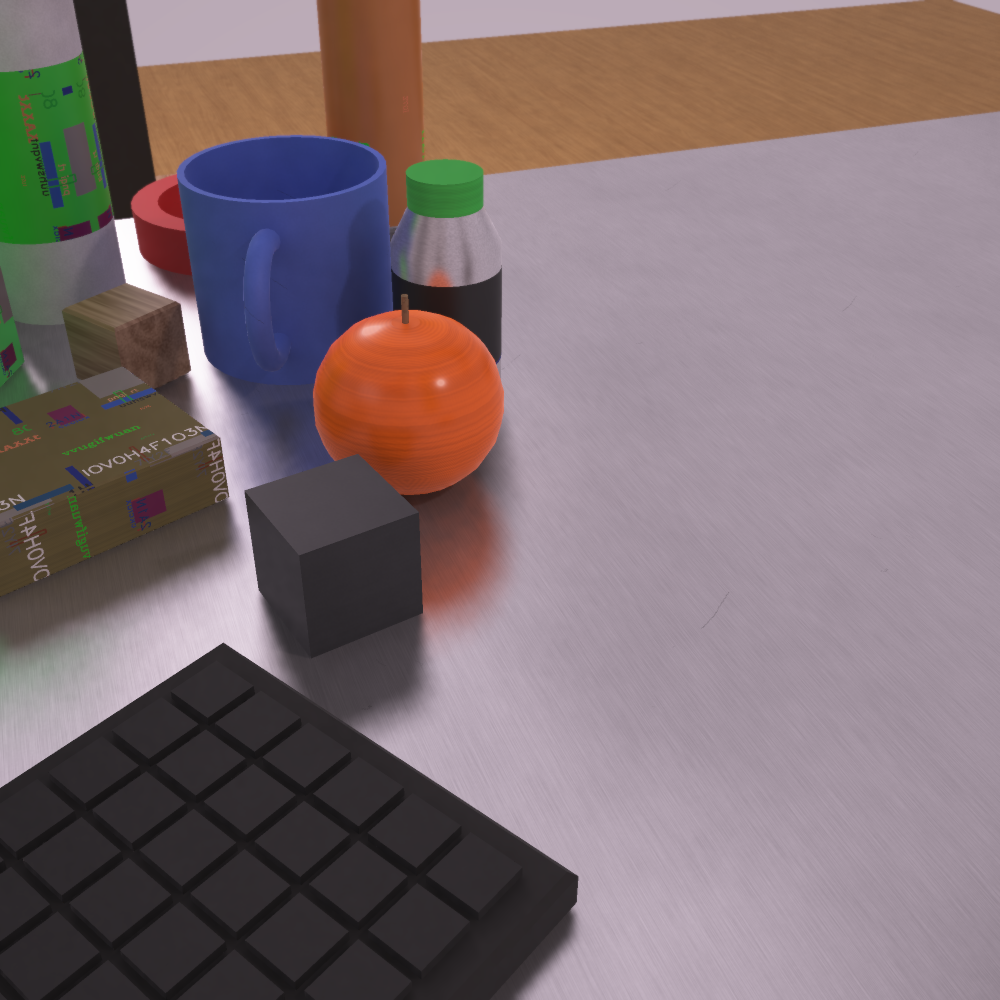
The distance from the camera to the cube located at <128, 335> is forty-seven centimetres.
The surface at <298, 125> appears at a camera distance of three hundred ninety-nine centimetres.
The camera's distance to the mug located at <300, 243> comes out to forty-six centimetres.
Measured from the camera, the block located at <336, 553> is thirty-four centimetres away.
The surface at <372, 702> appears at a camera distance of thirty-four centimetres.
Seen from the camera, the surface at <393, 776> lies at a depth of thirty centimetres.
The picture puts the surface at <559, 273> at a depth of sixty centimetres.
